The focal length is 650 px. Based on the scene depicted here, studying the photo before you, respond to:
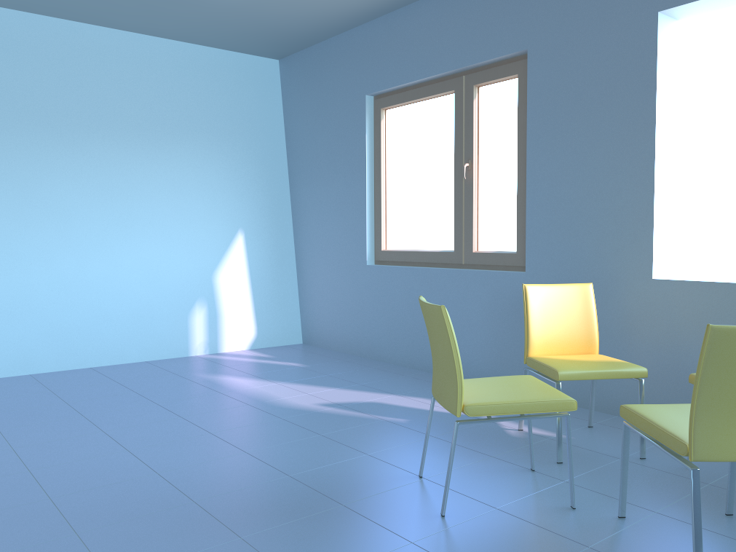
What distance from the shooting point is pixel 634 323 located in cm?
321

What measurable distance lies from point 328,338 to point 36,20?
124 inches

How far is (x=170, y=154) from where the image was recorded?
5048mm

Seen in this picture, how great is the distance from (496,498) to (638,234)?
160 cm

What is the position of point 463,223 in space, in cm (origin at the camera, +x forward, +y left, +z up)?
(417, -62, 34)

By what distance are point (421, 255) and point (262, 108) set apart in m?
2.15

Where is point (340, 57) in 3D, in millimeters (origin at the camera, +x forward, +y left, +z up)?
(5029, 215, 1698)

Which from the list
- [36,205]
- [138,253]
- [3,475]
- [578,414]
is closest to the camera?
[3,475]

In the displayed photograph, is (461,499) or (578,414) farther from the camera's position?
(578,414)

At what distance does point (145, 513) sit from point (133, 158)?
11.0ft

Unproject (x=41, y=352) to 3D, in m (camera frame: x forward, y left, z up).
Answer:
(4.44, 2.25, -0.53)

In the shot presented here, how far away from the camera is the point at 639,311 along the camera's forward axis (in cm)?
319

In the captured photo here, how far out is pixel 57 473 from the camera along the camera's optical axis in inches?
100

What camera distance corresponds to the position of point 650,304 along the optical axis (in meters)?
3.15

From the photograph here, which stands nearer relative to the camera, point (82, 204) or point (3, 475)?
point (3, 475)

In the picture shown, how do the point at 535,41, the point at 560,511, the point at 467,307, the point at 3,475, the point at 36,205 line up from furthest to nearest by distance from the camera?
the point at 36,205, the point at 467,307, the point at 535,41, the point at 3,475, the point at 560,511

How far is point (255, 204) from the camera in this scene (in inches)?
216

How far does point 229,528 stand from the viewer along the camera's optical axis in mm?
2053

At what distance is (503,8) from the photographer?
12.4 ft

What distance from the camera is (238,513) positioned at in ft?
7.11

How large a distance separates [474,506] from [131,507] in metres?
1.18

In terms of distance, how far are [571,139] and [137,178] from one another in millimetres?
3158
